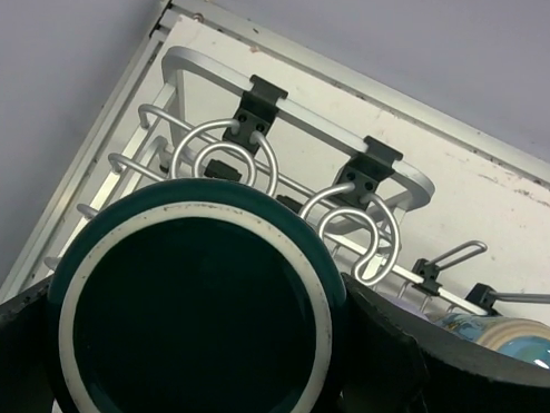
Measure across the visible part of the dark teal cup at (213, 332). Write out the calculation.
Physical size ≈ 7.6 cm
Endpoints: (48, 332), (344, 332)
Size in pixels = 344 - 48 = 296 px
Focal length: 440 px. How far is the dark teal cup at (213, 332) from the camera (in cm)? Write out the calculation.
Distance = focal length × physical size / size in pixels = 440 × 7.6 / 296 = 11.3 cm
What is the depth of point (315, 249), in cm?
11.0
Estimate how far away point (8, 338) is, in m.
0.103
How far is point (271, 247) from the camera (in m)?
0.110
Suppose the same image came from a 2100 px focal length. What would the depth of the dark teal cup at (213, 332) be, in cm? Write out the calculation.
Distance = focal length × physical size / size in pixels = 2100 × 7.6 / 296 = 53.9 cm
